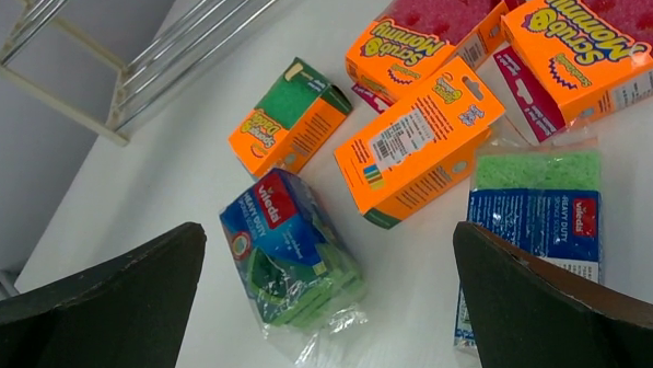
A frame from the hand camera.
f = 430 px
Where is the green sponge pack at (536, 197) located with respect to the camera? Answer as x, y, z in centimetres, with axes x right, y down, z forward.
=> [11.6, 1.4, 24.9]
